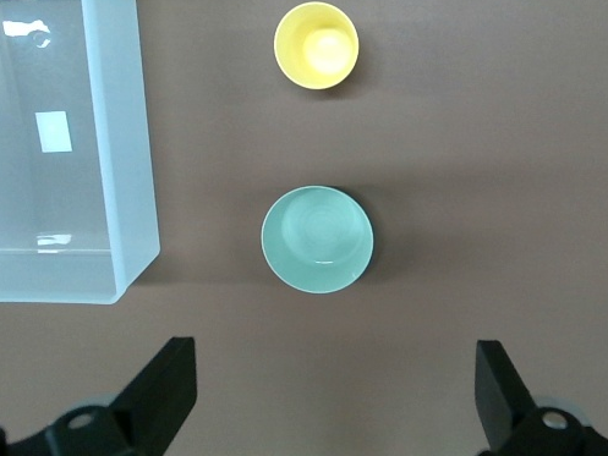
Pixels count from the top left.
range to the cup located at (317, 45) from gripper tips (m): 0.395
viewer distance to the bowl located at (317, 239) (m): 0.551
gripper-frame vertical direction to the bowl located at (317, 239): down
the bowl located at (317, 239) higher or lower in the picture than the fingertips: higher
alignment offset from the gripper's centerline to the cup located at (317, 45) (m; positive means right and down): [-0.045, -0.162]
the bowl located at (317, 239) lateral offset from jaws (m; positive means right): -0.049
